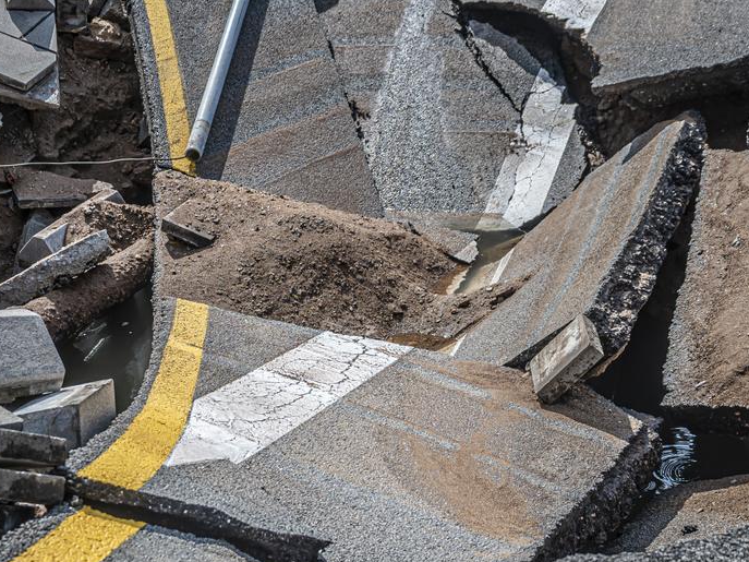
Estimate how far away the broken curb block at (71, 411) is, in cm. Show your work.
Edge pixels: (23, 429), (115, 394)
True size ≈ 37.1 cm
Size in pixels = √((115 - 23)² + (429 - 394)²) = 98 px
Focal length ≈ 1050 px
Distance from the camera = focal length × true size / size in pixels = 1050 × 37.1 / 98 = 397.5 cm
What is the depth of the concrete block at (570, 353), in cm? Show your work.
Edge pixels: (533, 390), (597, 331)
True size ≈ 34.2 cm
Size in pixels = √((597 - 533)² + (390 - 331)²) = 87 px
Distance from the camera = focal length × true size / size in pixels = 1050 × 34.2 / 87 = 412.8 cm
